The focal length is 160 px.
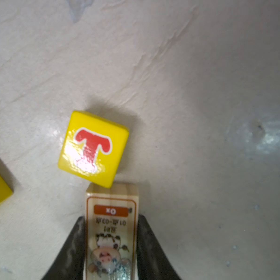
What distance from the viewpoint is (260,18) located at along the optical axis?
0.088 m

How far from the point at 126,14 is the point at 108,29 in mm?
11

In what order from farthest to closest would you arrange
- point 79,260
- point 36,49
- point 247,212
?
point 247,212
point 36,49
point 79,260

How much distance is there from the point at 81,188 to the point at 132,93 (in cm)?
6.2

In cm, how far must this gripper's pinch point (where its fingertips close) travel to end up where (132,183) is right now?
2.8

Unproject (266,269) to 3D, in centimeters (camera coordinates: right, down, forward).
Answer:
(7.2, 7.1, 10.9)

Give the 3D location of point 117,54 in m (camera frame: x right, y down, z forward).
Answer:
(-0.013, -0.044, 0.086)

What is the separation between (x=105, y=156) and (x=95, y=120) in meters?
0.017

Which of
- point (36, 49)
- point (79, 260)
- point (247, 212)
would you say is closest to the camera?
point (79, 260)

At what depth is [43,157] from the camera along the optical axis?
3.56 inches

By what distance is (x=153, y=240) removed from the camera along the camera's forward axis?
7.5cm

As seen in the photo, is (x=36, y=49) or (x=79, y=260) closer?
(x=79, y=260)

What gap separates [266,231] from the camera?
105 mm

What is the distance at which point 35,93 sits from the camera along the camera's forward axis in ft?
0.278

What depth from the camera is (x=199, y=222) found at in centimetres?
10.2

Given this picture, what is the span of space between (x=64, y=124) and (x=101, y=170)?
3.8 centimetres

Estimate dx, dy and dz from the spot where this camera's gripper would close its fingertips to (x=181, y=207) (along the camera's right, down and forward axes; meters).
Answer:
(0.042, -0.012, 0.007)

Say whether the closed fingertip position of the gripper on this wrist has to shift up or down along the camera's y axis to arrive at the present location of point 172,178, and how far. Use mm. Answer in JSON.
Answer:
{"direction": "up", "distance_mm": 28}

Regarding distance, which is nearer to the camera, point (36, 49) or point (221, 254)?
point (36, 49)

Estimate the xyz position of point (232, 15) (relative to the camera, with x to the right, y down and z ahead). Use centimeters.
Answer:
(4.4, -5.8, 8.7)

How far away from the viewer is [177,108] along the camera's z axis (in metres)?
0.092

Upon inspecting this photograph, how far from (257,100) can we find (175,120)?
0.042m

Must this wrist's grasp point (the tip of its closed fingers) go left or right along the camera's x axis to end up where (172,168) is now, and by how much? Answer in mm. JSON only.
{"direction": "right", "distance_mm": 37}

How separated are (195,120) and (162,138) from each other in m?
0.020

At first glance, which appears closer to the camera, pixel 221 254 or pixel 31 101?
pixel 31 101

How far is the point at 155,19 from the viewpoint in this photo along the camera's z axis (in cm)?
8.5

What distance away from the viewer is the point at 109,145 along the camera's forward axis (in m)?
0.073
